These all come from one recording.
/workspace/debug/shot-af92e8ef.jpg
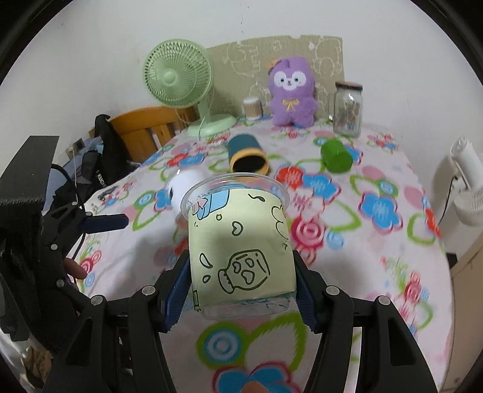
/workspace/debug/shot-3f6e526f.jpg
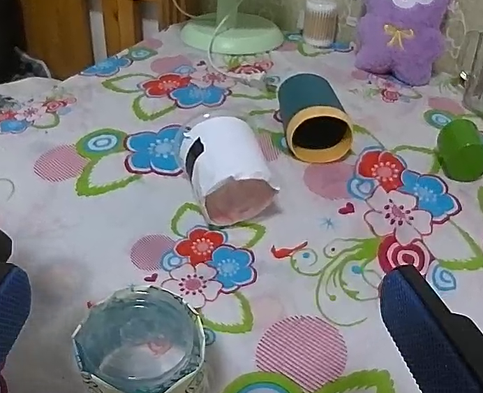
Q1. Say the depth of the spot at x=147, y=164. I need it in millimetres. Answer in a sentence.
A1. The camera is separated from the spot at x=147, y=164 by 411 millimeters.

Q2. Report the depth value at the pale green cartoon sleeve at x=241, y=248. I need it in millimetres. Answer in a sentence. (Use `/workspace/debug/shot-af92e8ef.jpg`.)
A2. The depth of the pale green cartoon sleeve at x=241, y=248 is 91 millimeters.

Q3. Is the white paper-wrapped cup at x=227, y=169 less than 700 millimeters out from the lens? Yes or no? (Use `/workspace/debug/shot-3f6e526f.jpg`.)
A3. yes

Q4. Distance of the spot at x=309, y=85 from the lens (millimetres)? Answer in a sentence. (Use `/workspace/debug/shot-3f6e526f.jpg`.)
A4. Measured from the camera, the spot at x=309, y=85 is 443 millimeters away.

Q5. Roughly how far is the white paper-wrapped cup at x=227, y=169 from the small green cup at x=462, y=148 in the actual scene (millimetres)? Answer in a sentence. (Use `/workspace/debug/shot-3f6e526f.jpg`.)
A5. Between the white paper-wrapped cup at x=227, y=169 and the small green cup at x=462, y=148, the distance is 250 millimeters.

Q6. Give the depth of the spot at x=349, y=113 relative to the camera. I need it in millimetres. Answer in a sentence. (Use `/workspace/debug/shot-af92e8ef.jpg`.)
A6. Seen from the camera, the spot at x=349, y=113 lies at a depth of 354 millimeters.

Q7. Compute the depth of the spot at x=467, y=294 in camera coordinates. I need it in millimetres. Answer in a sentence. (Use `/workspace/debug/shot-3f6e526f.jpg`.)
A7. Looking through the camera, the spot at x=467, y=294 is about 304 millimeters away.

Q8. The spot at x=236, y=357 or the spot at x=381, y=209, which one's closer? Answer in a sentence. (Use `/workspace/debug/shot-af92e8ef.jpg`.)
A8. Measured from the camera, the closer of the spot at x=381, y=209 and the spot at x=236, y=357 is the spot at x=236, y=357.

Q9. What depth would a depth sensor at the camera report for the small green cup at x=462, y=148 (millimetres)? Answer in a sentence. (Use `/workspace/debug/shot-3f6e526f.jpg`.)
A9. The camera's distance to the small green cup at x=462, y=148 comes out to 394 millimeters.

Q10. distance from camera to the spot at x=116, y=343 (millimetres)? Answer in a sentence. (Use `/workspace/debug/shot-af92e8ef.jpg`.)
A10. From where the picture was taken, the spot at x=116, y=343 is about 54 millimeters away.

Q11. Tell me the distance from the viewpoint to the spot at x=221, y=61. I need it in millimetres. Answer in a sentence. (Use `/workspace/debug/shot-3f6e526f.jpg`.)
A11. The range from the camera to the spot at x=221, y=61 is 623 millimeters.

